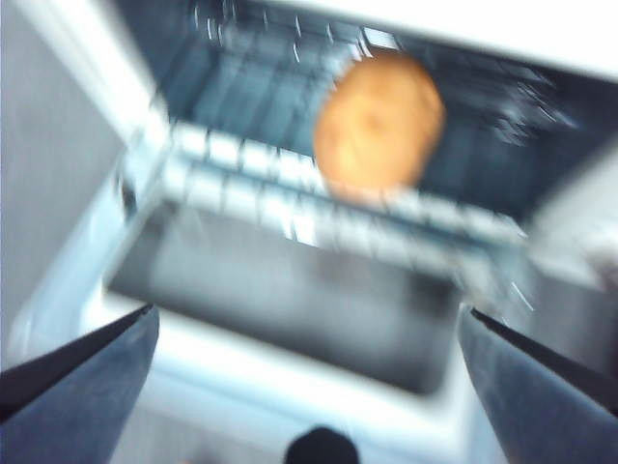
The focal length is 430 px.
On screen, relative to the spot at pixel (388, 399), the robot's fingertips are higher.
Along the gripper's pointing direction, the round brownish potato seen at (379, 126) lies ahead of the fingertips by 9.6 centimeters.
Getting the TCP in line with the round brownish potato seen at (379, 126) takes 3.0 centimeters to the right and 4.4 centimeters up.
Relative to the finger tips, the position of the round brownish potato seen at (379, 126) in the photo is higher.
